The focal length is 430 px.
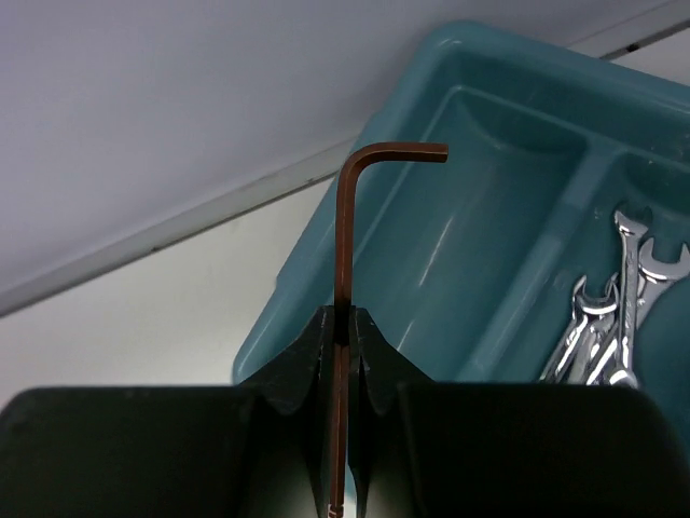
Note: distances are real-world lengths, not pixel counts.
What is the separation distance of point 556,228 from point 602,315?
0.265 feet

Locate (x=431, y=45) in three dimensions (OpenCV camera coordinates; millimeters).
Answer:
(62, -145, 290)

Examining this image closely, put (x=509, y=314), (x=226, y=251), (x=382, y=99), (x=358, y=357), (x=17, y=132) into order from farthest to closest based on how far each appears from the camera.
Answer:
1. (x=226, y=251)
2. (x=382, y=99)
3. (x=17, y=132)
4. (x=509, y=314)
5. (x=358, y=357)

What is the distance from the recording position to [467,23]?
28.3 centimetres

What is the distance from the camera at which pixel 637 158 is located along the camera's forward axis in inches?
10.76

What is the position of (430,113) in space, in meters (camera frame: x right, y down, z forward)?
(0.066, -0.106, 0.314)

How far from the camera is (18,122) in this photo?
268 millimetres

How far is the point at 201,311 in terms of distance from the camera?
16.01 inches

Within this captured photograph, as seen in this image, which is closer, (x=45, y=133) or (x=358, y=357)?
(x=358, y=357)

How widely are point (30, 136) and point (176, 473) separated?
1.096ft

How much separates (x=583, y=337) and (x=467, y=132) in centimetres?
17.5

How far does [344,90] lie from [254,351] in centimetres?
21.1

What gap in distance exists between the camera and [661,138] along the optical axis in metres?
0.25

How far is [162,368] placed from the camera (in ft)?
1.34

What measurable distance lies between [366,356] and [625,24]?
400 millimetres

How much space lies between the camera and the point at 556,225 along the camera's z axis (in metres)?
0.27

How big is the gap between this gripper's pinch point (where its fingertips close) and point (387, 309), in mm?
185

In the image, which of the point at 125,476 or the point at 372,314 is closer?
the point at 125,476

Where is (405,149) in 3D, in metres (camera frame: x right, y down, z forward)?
(0.020, -0.034, 0.134)

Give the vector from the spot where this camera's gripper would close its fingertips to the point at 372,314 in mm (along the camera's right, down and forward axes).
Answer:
(24, 23, 179)

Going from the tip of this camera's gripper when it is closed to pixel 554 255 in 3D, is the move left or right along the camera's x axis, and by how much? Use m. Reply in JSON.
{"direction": "right", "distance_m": 0.129}

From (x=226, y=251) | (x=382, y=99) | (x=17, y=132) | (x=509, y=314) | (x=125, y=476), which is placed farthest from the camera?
(x=226, y=251)

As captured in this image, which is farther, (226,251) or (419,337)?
(226,251)

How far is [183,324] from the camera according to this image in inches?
16.13

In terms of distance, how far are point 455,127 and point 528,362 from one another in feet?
0.61

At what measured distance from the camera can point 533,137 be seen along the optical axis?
12.31 inches

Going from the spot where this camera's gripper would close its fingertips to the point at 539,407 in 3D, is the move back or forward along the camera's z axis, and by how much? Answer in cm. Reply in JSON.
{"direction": "back", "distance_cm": 11.6}
